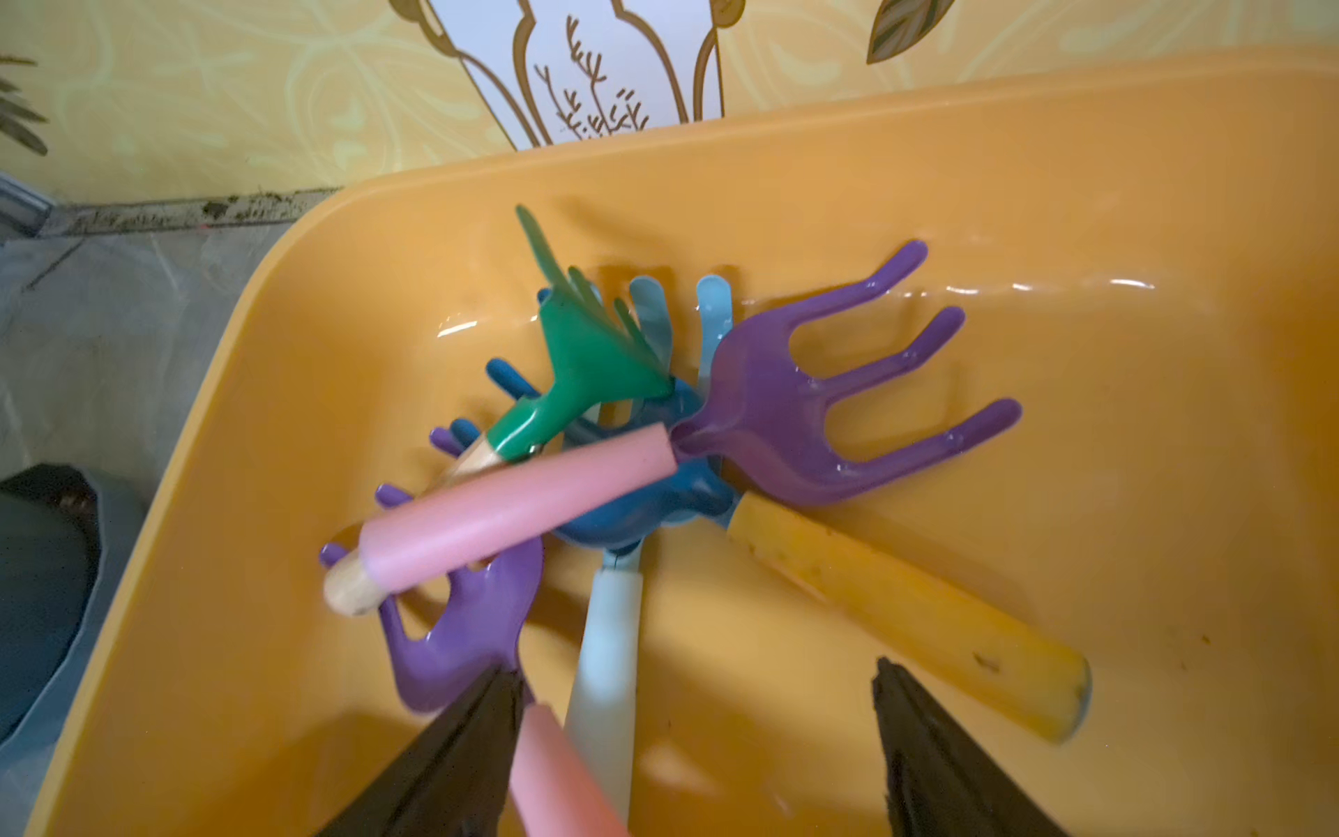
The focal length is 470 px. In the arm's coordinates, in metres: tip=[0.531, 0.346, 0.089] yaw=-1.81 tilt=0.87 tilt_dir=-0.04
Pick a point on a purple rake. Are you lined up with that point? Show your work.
Purple rake: pixel (789, 429)
Going straight down, the gripper lands at: (727, 664)
Gap right in the image ≈ 0.026 m
Gap up in the image ≈ 0.070 m
Image right, in the arm's axes = (cos(yaw), sin(yaw)) = (cos(-1.81), sin(-1.81)) = (-0.237, -0.972)
Image up, in the arm's axes = (-sin(yaw), cos(yaw)) = (0.972, -0.237)
Move = gap right · image right + gap up · image up = 0.026 · (-0.237, -0.972) + 0.070 · (0.972, -0.237) = (0.062, -0.042) m
New position = tip + move = (0.531, 0.346) + (0.062, -0.042) = (0.593, 0.304) m
Length of the move = √(0.062² + (-0.042)²) = 0.075 m
Lined up (within 0.02 m)? 0.075 ≥ 0.02, so no
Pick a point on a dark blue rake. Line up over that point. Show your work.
Dark blue rake: pixel (639, 507)
Going straight down, the gripper lands at: (727, 664)
Gap right in the image ≈ -0.027 m
Gap up in the image ≈ 0.046 m
Image right, in the arm's axes = (cos(yaw), sin(yaw)) = (cos(-1.81), sin(-1.81)) = (-0.237, -0.972)
Image up, in the arm's axes = (-sin(yaw), cos(yaw)) = (0.972, -0.237)
Move = gap right · image right + gap up · image up = -0.027 · (-0.237, -0.972) + 0.046 · (0.972, -0.237) = (0.051, 0.015) m
New position = tip + move = (0.531, 0.346) + (0.051, 0.015) = (0.582, 0.361) m
Length of the move = √(0.051² + 0.015²) = 0.053 m
Lined up before moving (within 0.02 m)? 0.053 ≥ 0.02, so no
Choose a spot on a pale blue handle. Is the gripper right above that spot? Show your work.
Pale blue handle: pixel (603, 653)
Going straight down, the gripper lands at: (727, 664)
Gap right in the image ≈ -0.037 m
Gap up in the image ≈ 0.002 m
Image right, in the arm's axes = (cos(yaw), sin(yaw)) = (cos(-1.81), sin(-1.81)) = (-0.237, -0.972)
Image up, in the arm's axes = (-sin(yaw), cos(yaw)) = (0.972, -0.237)
Move = gap right · image right + gap up · image up = -0.037 · (-0.237, -0.972) + 0.002 · (0.972, -0.237) = (0.011, 0.035) m
New position = tip + move = (0.531, 0.346) + (0.011, 0.035) = (0.542, 0.381) m
Length of the move = √(0.011² + 0.035²) = 0.037 m
Lined up (within 0.02 m)? 0.037 ≥ 0.02, so no
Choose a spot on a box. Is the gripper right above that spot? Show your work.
Box: pixel (1088, 219)
Going straight down, the gripper lands at: (727, 664)
Gap right in the image ≈ 0.130 m
Gap up in the image ≈ 0.133 m
Image right, in the arm's axes = (cos(yaw), sin(yaw)) = (cos(-1.81), sin(-1.81)) = (-0.237, -0.972)
Image up, in the arm's axes = (-sin(yaw), cos(yaw)) = (0.972, -0.237)
Move = gap right · image right + gap up · image up = 0.130 · (-0.237, -0.972) + 0.133 · (0.972, -0.237) = (0.098, -0.158) m
New position = tip + move = (0.531, 0.346) + (0.098, -0.158) = (0.629, 0.188) m
Length of the move = √(0.098² + (-0.158)²) = 0.186 m
Lined up (within 0.02 m)? 0.186 ≥ 0.02, so no
